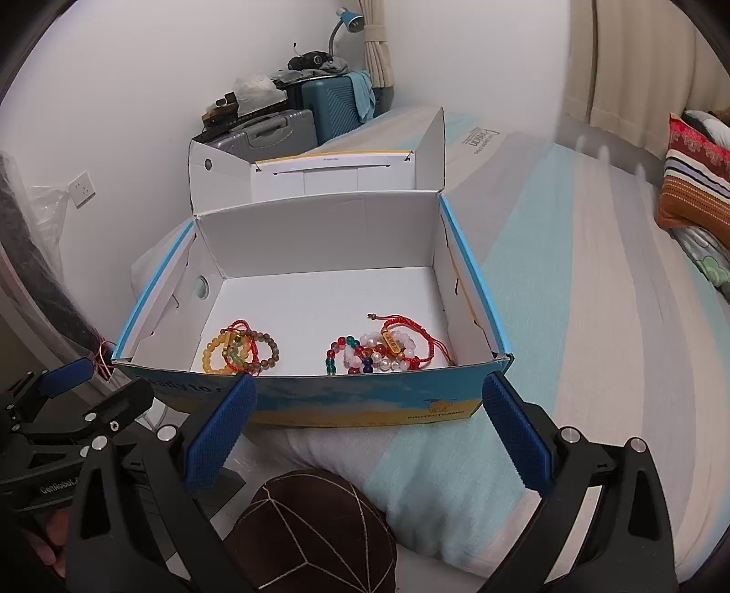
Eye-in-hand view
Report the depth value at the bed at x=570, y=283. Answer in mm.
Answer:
Its depth is about 372 millimetres.
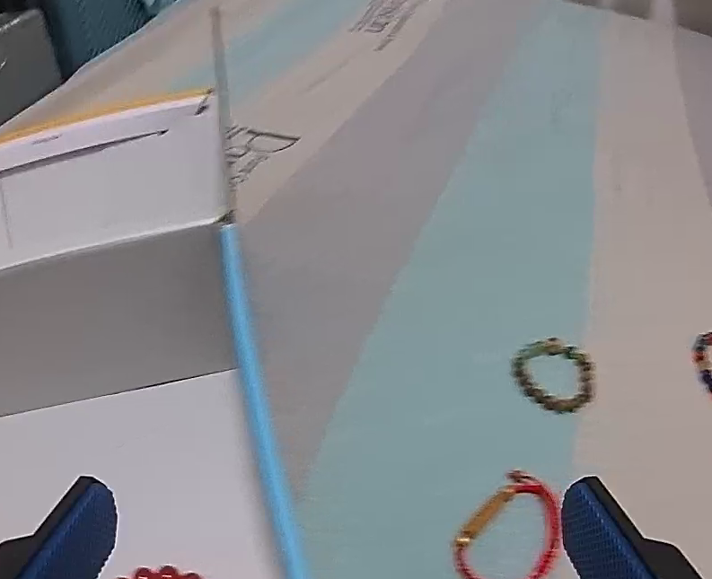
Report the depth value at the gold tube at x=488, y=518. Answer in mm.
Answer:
Its depth is about 281 millimetres.
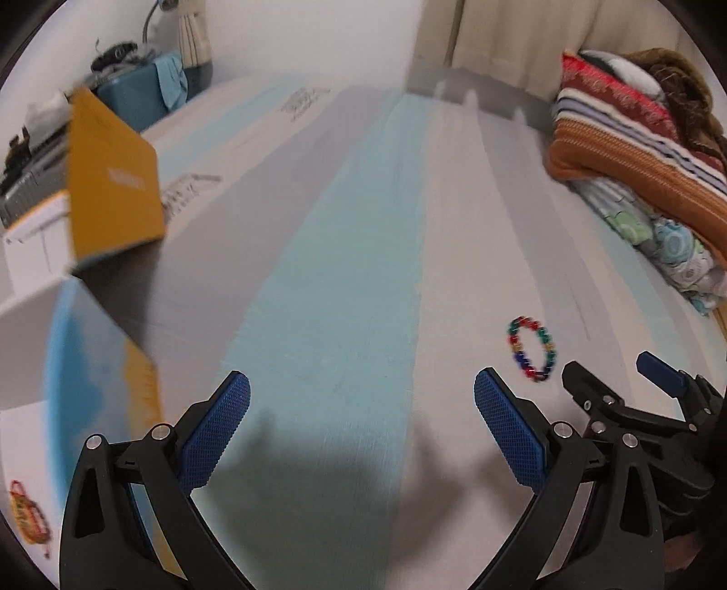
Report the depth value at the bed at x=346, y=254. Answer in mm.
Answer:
Its depth is about 295 millimetres.
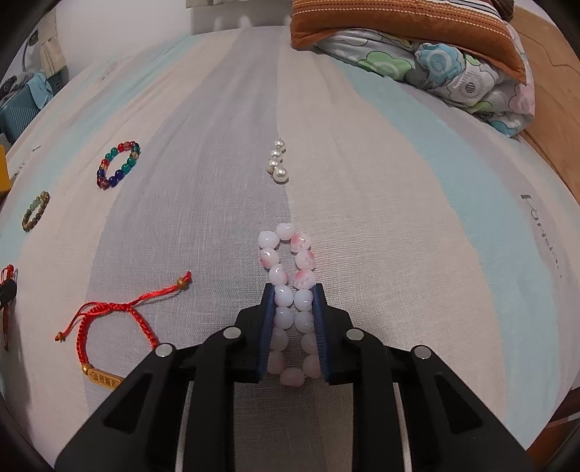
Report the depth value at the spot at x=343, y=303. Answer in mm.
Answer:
Its depth is about 120 millimetres.
